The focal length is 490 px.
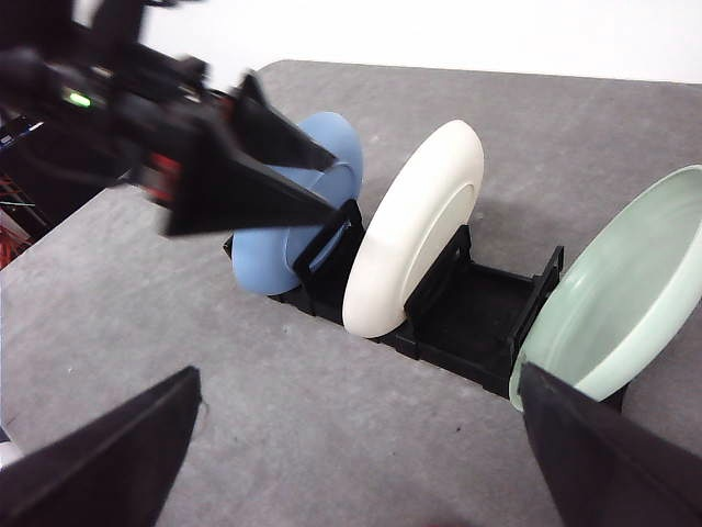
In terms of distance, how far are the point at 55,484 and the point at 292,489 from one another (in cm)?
37.3

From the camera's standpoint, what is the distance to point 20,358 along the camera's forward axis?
631 millimetres

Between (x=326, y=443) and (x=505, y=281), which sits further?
(x=505, y=281)

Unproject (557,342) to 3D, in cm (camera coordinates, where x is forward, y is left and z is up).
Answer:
(40.4, -16.0, -6.5)

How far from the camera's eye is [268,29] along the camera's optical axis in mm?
1021

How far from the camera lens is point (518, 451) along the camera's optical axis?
381 millimetres

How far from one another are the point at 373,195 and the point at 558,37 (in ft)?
1.095

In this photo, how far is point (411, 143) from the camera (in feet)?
2.301

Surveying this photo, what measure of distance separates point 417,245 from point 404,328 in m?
0.120

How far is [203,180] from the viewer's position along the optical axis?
25.0 centimetres

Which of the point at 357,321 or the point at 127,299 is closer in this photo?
the point at 357,321

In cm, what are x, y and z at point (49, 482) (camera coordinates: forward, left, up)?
(7.3, 4.5, -3.2)

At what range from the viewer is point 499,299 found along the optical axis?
47.2 cm

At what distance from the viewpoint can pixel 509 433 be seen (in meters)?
0.392

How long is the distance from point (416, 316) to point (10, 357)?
1.785ft

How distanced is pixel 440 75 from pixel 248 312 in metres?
0.505

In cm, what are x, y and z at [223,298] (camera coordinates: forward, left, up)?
(59.9, 16.6, -4.3)

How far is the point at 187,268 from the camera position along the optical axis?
65.9 cm

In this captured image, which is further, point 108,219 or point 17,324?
point 108,219

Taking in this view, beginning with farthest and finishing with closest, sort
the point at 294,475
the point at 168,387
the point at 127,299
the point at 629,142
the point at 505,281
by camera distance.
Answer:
the point at 127,299, the point at 629,142, the point at 505,281, the point at 294,475, the point at 168,387

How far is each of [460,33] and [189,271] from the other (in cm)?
53.4

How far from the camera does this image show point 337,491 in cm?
39.9

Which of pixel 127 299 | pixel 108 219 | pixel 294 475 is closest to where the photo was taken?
pixel 294 475
